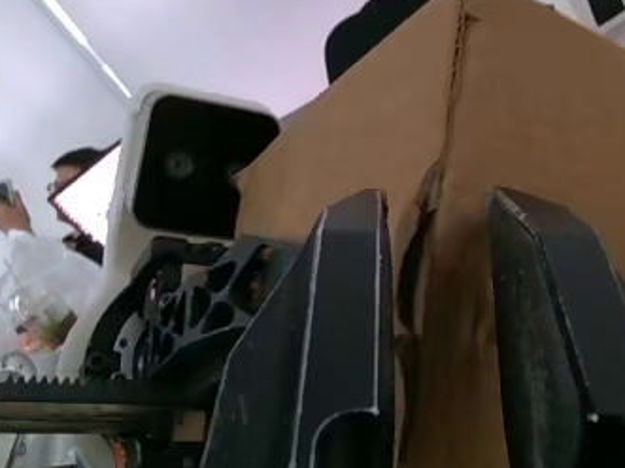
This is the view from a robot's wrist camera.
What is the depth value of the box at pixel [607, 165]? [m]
0.119m
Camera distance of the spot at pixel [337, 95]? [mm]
155mm
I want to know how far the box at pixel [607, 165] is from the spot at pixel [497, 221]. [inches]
1.5in
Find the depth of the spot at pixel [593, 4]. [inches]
26.8in
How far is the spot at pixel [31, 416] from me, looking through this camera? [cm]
13.9cm
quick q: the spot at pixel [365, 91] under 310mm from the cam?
Yes
